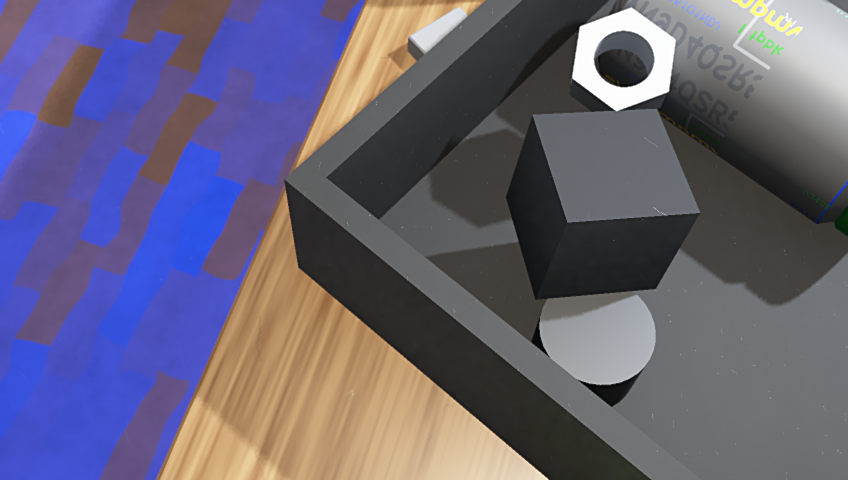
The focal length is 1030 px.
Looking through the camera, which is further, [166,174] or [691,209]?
[166,174]

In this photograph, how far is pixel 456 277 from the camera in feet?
1.472

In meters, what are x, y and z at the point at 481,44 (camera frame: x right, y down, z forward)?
(0.024, -0.081, 0.425)

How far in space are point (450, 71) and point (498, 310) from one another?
104 millimetres

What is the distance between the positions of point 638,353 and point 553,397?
0.210ft

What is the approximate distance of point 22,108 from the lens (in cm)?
120.9

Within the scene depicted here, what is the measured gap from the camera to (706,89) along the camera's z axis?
1.417 feet

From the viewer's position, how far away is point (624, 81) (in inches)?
18.21

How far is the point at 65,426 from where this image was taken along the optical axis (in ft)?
3.391

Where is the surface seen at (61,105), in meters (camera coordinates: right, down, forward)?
(-0.428, -0.159, 1.213)

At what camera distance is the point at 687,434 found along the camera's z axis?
0.419 m

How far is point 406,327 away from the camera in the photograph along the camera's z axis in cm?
40.5

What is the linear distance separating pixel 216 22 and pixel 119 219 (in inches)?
11.53

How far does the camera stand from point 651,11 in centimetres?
43.5

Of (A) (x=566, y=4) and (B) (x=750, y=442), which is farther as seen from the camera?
(A) (x=566, y=4)

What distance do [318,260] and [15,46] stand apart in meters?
0.973

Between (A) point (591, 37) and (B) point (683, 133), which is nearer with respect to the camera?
(A) point (591, 37)

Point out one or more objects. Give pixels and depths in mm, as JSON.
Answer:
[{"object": "nut", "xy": [632, 40], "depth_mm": 428}]
